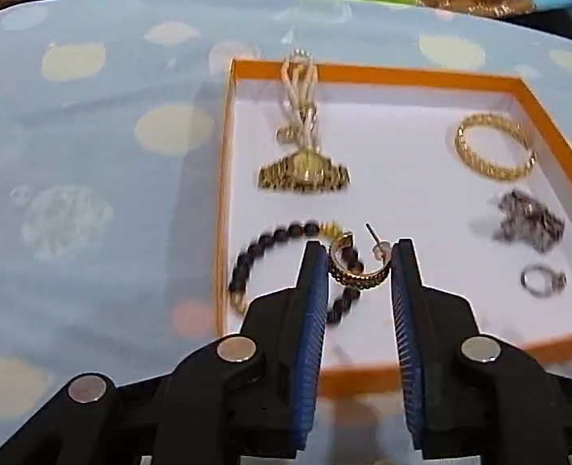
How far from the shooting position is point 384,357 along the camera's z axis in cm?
20.8

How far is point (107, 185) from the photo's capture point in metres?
0.257

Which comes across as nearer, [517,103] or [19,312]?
[19,312]

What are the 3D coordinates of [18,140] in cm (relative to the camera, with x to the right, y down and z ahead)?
(-16.6, -4.7, 26.9)

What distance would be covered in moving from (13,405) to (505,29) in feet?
1.623

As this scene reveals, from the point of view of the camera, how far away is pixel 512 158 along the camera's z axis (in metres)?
0.295

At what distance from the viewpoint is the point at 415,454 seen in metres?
0.179

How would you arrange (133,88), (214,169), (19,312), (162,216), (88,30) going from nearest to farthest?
(19,312), (162,216), (214,169), (133,88), (88,30)

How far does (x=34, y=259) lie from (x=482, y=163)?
258mm

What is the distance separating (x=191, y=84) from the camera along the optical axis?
1.043 feet

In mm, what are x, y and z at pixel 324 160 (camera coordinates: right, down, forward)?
(21, -39, 266)

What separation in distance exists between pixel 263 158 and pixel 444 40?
225mm

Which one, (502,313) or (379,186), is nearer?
(502,313)

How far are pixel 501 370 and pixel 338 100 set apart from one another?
266 millimetres

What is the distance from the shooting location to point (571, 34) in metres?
0.461

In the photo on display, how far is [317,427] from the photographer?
0.185 metres

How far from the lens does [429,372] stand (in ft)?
0.260

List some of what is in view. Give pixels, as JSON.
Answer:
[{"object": "gold hoop earring", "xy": [355, 265]}]
